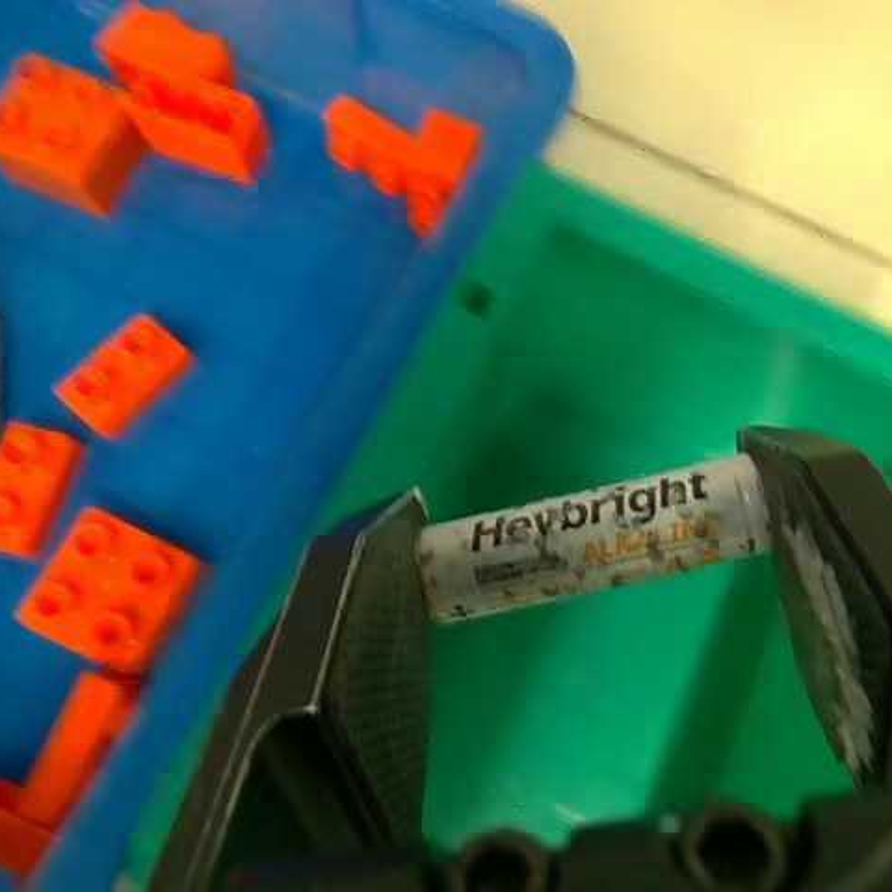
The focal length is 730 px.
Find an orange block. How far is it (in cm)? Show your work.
Position in the image: (140, 361)
Edges: (81, 417), (168, 333)
Size in pixels = √((168 − 81)² + (417 − 333)²) = 121 px
Physical size ≈ 3.0 cm
Distance from the camera = focal length × physical size / size in pixels = 730 × 3.0 / 121 = 18.1 cm
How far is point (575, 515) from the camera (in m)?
0.098
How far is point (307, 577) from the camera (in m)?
0.076
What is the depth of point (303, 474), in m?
0.138
